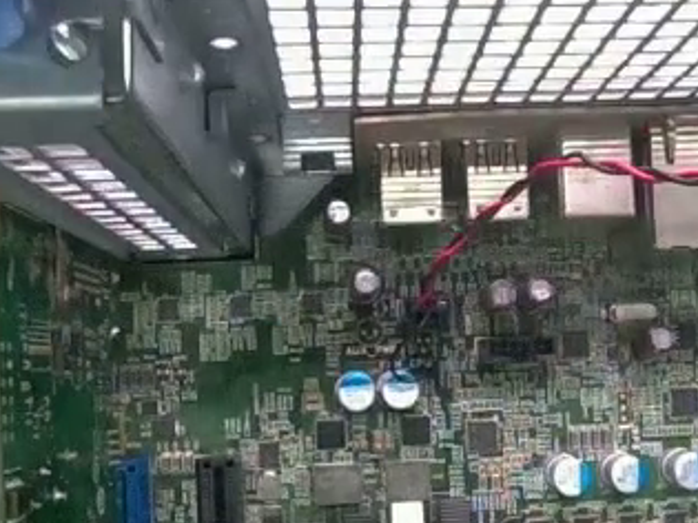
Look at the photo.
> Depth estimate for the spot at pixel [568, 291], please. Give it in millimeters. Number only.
195
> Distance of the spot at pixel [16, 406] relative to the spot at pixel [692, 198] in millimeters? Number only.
126
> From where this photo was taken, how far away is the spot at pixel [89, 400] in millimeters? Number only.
160
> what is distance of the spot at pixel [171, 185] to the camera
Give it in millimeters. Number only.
129
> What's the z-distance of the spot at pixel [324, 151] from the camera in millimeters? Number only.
173
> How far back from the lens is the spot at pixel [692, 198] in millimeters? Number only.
168
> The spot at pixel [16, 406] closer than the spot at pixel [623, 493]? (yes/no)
yes
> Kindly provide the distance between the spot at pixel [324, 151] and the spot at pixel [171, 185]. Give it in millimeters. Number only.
50
